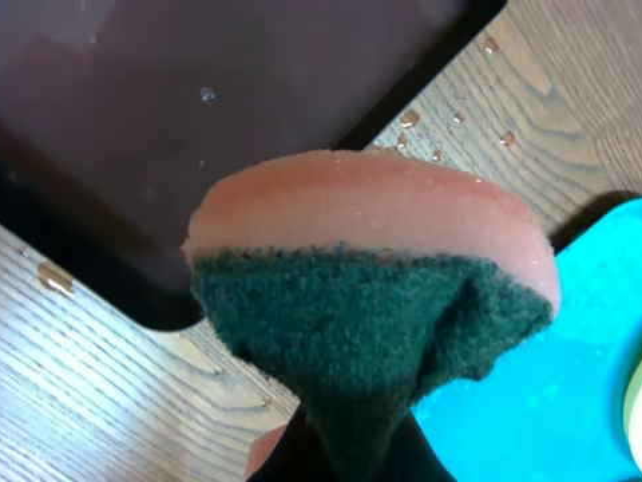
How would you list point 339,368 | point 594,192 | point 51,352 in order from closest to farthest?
point 339,368 → point 51,352 → point 594,192

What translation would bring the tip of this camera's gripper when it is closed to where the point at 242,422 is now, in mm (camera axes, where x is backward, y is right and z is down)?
(-202, -58, 89)

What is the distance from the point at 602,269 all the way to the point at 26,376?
390mm

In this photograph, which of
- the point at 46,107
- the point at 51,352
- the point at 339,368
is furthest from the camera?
the point at 51,352

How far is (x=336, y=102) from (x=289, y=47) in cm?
3.9

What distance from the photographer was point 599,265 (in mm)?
306

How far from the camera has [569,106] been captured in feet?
0.910

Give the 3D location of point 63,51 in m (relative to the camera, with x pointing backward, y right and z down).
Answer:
(-0.228, -0.130, -0.096)

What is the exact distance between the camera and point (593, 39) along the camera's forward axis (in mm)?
269

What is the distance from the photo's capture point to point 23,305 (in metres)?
0.258

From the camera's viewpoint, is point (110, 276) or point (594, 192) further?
point (594, 192)

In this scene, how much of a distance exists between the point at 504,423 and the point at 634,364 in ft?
0.394

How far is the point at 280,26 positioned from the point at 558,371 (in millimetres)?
312

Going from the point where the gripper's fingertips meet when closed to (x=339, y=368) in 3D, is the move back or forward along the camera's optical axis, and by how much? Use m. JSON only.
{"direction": "back", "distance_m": 0.035}

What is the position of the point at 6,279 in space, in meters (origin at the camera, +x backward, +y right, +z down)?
(-0.253, -0.175, 0.021)

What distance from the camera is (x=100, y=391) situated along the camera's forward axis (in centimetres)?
27.7

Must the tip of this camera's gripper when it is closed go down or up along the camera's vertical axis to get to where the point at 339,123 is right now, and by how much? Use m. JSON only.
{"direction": "up", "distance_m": 0.102}

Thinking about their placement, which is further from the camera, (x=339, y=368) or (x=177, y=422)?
(x=177, y=422)

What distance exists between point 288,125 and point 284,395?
17.7 centimetres

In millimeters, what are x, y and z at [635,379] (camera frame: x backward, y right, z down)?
(-326, 251, 111)

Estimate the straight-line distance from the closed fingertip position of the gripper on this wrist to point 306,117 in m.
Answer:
0.189

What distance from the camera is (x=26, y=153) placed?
236mm

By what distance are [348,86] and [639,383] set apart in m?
0.319

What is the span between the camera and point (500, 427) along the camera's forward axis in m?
0.327

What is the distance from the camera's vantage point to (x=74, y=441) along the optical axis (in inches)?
11.10

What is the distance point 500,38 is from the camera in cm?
26.1

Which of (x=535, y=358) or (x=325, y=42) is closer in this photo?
(x=325, y=42)
